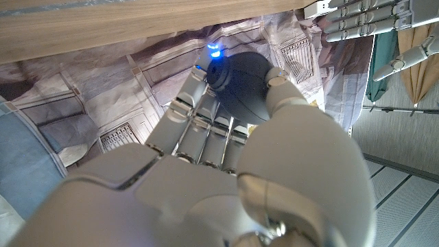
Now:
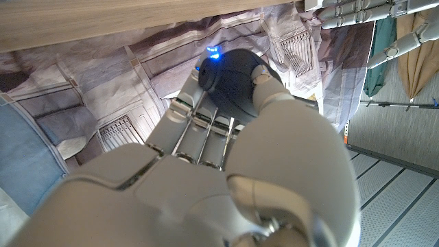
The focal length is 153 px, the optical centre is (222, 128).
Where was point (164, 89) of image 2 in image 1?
[165, 97]
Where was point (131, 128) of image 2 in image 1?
[132, 136]
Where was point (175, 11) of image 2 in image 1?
[176, 21]
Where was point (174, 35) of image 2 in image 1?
[175, 44]
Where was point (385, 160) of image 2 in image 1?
[390, 166]
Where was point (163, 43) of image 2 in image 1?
[164, 52]
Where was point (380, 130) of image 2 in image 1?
[384, 136]
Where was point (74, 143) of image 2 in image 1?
[75, 150]
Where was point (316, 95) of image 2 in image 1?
[317, 101]
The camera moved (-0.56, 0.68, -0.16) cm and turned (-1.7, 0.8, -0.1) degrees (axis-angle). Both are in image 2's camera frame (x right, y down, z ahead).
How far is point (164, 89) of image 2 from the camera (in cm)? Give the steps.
In image 1: (165, 97)
Lens distortion: small
Corrected for the turn = (165, 97) rotated by (1.7, -0.8, 0.1) degrees = (162, 92)
Parallax in y = 92 - 89 = 3 px, too small to triangulate
Depth ≈ 54.3 cm
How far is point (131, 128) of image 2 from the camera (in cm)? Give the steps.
In image 1: (132, 136)
Lens distortion: small
Corrected for the turn = (132, 136) rotated by (1.7, -0.8, 0.1) degrees = (129, 131)
Parallax in y = 131 - 128 = 3 px, too small to triangulate
Depth ≈ 51.5 cm
